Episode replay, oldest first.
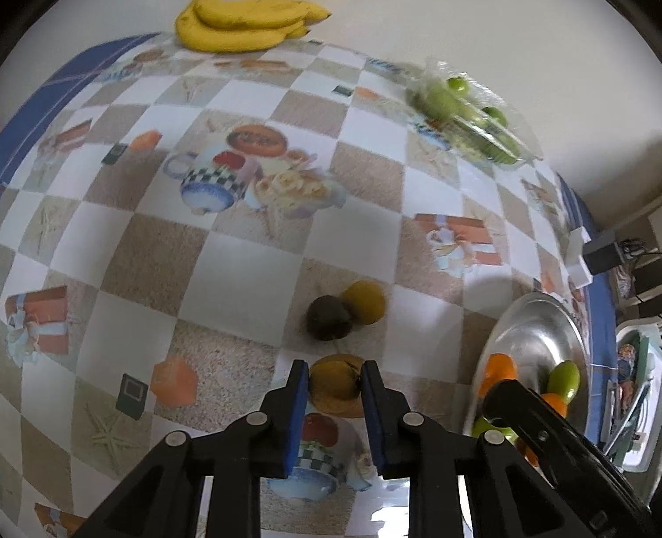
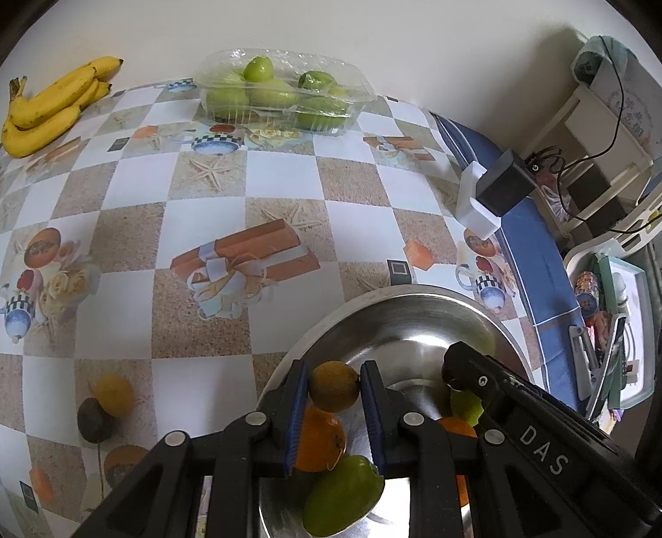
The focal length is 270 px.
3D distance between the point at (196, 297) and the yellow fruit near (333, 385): 4.2 inches
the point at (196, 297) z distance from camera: 6.2 inches
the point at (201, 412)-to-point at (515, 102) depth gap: 9.6 inches
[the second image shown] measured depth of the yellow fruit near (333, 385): 4.2 inches
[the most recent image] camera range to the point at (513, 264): 10.9 inches
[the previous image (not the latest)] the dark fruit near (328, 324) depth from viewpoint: 5.7 inches
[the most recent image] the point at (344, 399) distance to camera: 4.2 inches
